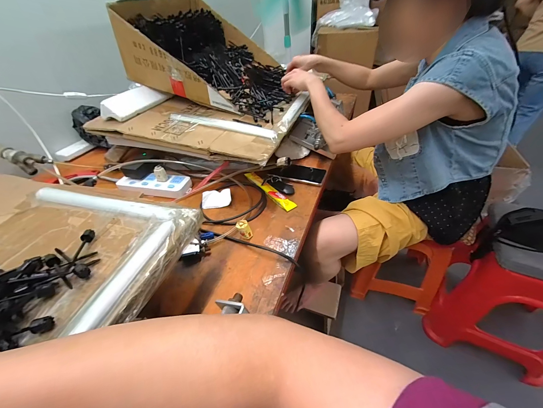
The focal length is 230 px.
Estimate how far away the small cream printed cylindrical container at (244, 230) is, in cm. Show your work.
Opposite edges: (239, 220), (249, 239)
Actual span ≈ 4.7 cm
Apparent span = √((249 - 239)² + (239 - 220)²) = 21 px
Distance = focal length · actual span / apparent span = 230 · 4.7 / 21 = 51.5 cm
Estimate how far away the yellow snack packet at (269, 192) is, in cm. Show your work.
Opposite edges: (245, 173), (293, 209)
Actual span ≈ 16.3 cm
Apparent span = √((293 - 245)² + (209 - 173)²) = 60 px
Distance = focal length · actual span / apparent span = 230 · 16.3 / 60 = 62.5 cm
